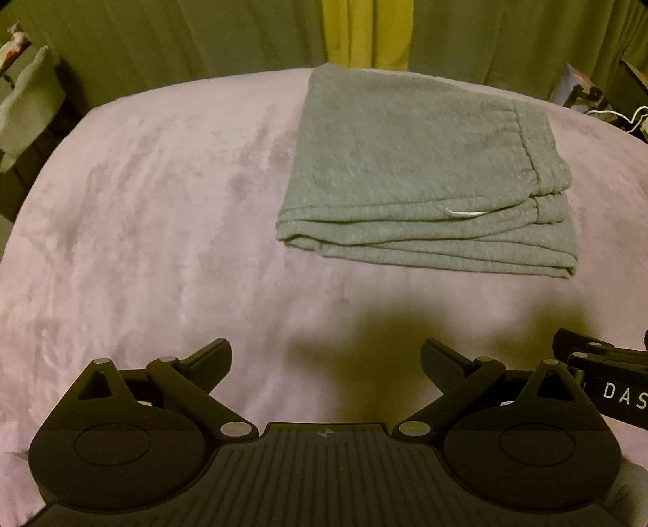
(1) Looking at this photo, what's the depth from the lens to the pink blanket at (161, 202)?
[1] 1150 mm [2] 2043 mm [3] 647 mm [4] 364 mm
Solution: 4
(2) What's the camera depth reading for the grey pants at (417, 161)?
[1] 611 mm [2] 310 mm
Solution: 2
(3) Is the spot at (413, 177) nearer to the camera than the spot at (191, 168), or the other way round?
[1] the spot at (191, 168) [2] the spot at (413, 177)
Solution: 2
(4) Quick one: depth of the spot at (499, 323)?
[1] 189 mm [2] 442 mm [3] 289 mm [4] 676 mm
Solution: 3
